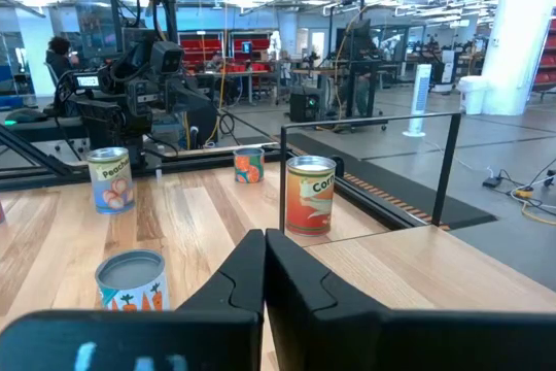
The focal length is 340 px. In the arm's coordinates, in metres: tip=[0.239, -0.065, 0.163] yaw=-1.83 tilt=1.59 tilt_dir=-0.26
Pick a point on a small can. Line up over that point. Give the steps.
Small can: pixel (311, 169)
Going straight down, the gripper lands: below the picture
Gap right in the picture ≈ 0.093 m
Gap up in the picture ≈ 0.336 m
Picture right, in the arm's axes = (cos(yaw), sin(yaw)) = (cos(-1.83), sin(-1.83)) = (-0.256, -0.967)
Picture up, in the arm's axes = (-sin(yaw), cos(yaw)) = (0.967, -0.256)
Move = gap right · picture right + gap up · picture up = 0.093 · (-0.256, -0.967) + 0.336 · (0.967, -0.256) = (0.301, -0.176) m
Goal = tip + move = (0.239, -0.065) + (0.301, -0.176) = (0.540, -0.241) m
Length of the move = √(0.301² + (-0.176)²) = 0.349 m
Lined up to begin with (within 0.02 m)? 0.349 ≥ 0.02, so no
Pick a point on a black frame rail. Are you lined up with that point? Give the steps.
Black frame rail: pixel (439, 205)
Going straight down, the gripper lands: below the picture
Gap right in the picture ≈ 0.232 m
Gap up in the picture ≈ 0.269 m
Picture right, in the arm's axes = (cos(yaw), sin(yaw)) = (cos(-1.83), sin(-1.83)) = (-0.256, -0.967)
Picture up, in the arm's axes = (-sin(yaw), cos(yaw)) = (0.967, -0.256)
Move = gap right · picture right + gap up · picture up = 0.232 · (-0.256, -0.967) + 0.269 · (0.967, -0.256) = (0.201, -0.293) m
Goal = tip + move = (0.239, -0.065) + (0.201, -0.293) = (0.440, -0.358) m
Length of the move = √(0.201² + (-0.293)²) = 0.355 m
Lined up (within 0.02 m)? 0.355 ≥ 0.02, so no
